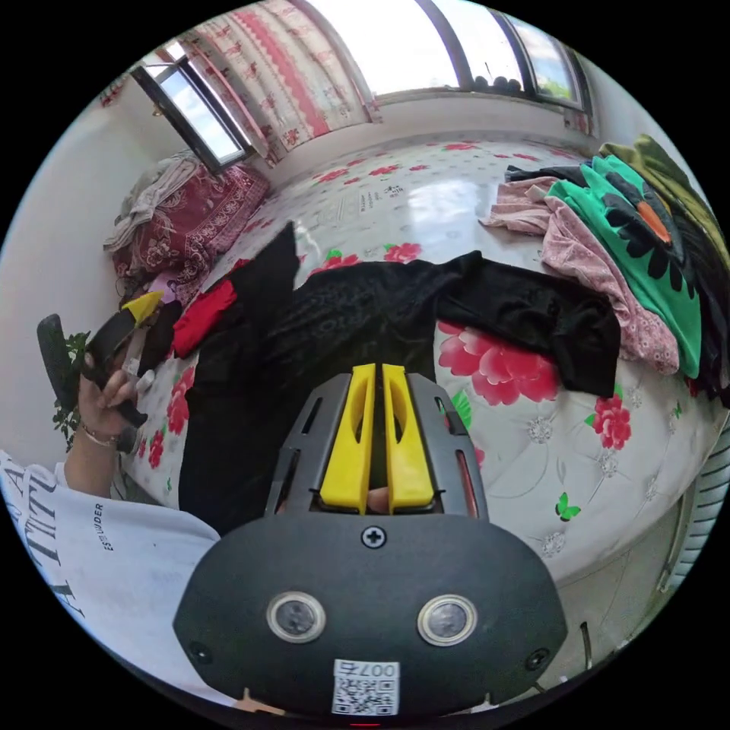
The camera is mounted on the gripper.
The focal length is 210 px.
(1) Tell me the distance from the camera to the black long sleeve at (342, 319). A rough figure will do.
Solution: Approx. 370 millimeters.
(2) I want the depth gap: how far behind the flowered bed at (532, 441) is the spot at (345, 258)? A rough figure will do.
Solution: Approx. 262 millimeters.
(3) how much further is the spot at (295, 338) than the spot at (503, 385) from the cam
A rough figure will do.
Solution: Approx. 150 millimeters.
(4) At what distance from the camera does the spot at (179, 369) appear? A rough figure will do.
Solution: Approx. 545 millimeters.
